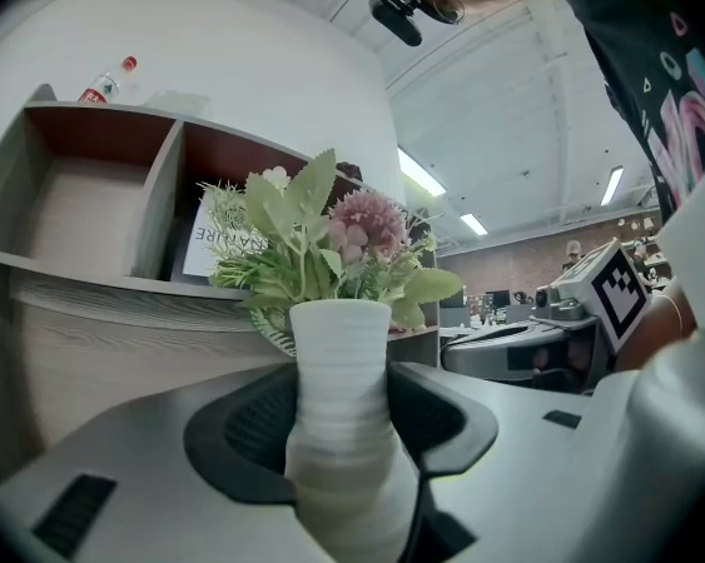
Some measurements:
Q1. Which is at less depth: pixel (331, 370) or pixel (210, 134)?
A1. Pixel (331, 370).

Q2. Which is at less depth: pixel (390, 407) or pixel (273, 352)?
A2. Pixel (390, 407).

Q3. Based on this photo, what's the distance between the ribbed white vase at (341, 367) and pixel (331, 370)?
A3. Approximately 0.5 cm.

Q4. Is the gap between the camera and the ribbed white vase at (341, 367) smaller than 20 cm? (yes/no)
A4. Yes.

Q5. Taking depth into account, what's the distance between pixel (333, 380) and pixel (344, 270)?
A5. Approximately 5.3 cm.

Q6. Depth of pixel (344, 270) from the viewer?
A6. Approximately 9.5 cm.

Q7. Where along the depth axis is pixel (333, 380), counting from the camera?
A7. Approximately 7.9 cm.

